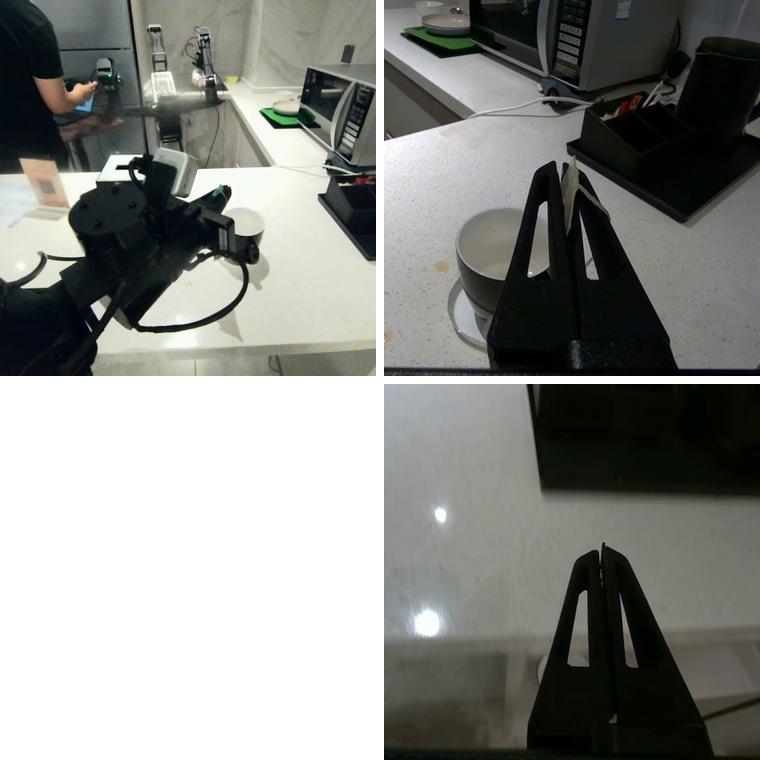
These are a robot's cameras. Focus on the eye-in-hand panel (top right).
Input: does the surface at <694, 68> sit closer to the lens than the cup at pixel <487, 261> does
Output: No
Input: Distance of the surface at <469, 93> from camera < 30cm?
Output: No
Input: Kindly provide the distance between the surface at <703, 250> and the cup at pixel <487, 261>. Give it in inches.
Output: Approx. 11.4in
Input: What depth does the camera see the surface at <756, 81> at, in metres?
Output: Approx. 0.604m
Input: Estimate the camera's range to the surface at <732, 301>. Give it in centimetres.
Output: Approx. 41.0cm
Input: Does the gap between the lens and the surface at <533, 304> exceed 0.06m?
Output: Yes
